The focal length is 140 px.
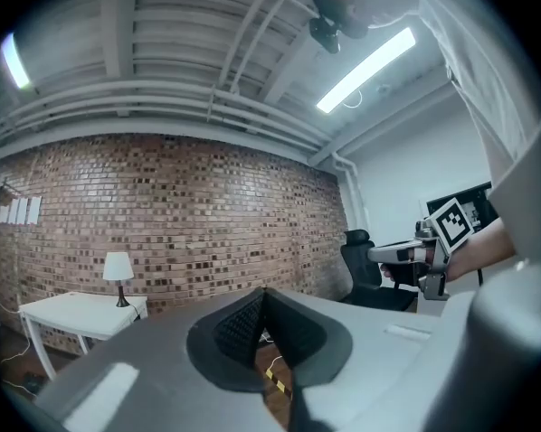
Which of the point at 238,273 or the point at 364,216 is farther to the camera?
the point at 364,216

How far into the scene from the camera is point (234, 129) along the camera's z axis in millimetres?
1605

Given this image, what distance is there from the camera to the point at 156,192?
0.984 m

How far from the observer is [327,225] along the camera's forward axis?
207.7cm

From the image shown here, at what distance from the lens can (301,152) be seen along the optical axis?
221.3 centimetres

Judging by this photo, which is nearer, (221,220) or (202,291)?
(202,291)

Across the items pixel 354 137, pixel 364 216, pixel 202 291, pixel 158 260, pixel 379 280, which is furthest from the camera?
pixel 364 216

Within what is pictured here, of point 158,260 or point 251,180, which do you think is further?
point 251,180

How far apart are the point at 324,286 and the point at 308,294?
1.118ft

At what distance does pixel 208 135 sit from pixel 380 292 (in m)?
2.557

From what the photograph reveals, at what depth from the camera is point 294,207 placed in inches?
70.63

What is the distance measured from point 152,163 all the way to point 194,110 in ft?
2.329

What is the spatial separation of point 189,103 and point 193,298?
71.86 inches

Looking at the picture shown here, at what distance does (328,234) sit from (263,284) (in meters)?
1.300

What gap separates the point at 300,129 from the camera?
1.752 meters

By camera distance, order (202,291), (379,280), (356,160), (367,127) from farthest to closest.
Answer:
(356,160) > (367,127) > (379,280) > (202,291)

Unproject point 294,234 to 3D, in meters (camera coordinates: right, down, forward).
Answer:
(0.300, 0.231, 1.682)

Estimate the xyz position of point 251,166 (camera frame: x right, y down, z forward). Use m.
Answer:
(-0.221, -0.603, 1.600)

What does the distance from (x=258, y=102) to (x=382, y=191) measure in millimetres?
2140

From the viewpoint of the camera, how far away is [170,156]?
1.115 meters

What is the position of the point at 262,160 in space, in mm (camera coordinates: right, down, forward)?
(-96, -731, 1716)

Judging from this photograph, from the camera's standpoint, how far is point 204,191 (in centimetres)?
123.4

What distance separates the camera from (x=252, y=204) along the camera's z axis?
4.846 ft
